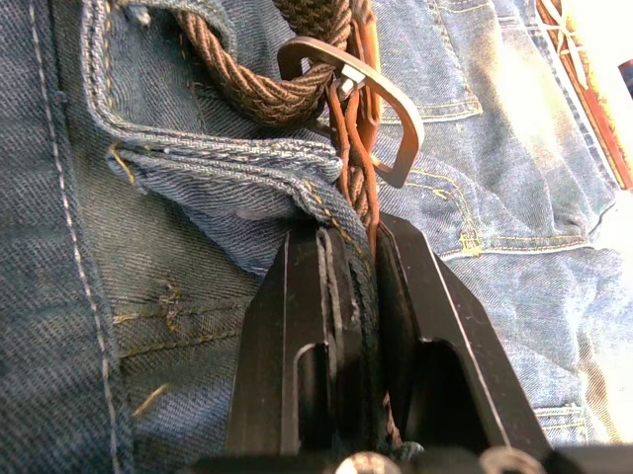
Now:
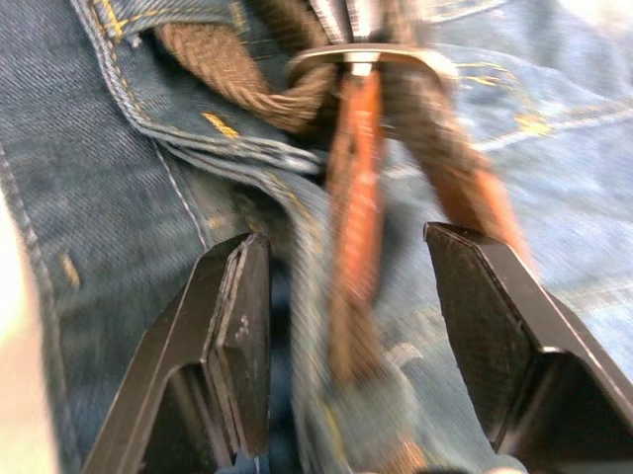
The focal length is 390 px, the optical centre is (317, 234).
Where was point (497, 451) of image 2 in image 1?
on the gripper
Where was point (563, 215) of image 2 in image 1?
hidden
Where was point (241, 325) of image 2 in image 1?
on the gripper
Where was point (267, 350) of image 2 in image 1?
on the gripper
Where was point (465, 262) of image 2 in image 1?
on the gripper
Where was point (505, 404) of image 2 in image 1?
on the gripper
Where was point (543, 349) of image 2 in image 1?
on the gripper
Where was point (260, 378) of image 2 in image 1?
on the gripper
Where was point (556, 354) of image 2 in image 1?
on the gripper
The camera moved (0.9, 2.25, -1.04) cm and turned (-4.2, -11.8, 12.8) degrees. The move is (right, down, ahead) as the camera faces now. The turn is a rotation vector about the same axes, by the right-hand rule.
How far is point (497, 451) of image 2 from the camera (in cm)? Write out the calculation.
Match in image 1: it moves with the camera, so can't triangulate
Depth ≈ 6.9 cm
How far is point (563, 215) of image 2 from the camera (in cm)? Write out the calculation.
Match in image 1: hidden, so can't triangulate
Depth ≈ 17.1 cm
